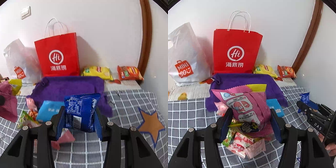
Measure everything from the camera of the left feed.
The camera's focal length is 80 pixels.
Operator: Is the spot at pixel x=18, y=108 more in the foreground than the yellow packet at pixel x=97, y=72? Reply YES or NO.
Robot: YES
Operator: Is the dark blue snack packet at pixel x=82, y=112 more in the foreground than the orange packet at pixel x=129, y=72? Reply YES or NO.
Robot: YES
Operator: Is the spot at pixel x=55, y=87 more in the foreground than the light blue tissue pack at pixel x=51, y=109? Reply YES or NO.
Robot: NO
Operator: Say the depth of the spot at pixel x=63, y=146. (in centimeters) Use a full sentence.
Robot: From the lens, the spot at pixel x=63, y=146 is about 17.9 centimeters away.
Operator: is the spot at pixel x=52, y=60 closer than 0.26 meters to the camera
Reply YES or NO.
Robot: NO
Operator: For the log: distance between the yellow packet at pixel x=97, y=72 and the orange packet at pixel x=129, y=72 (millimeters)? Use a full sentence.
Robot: distance from the yellow packet at pixel x=97, y=72 to the orange packet at pixel x=129, y=72 is roughly 226 millimeters
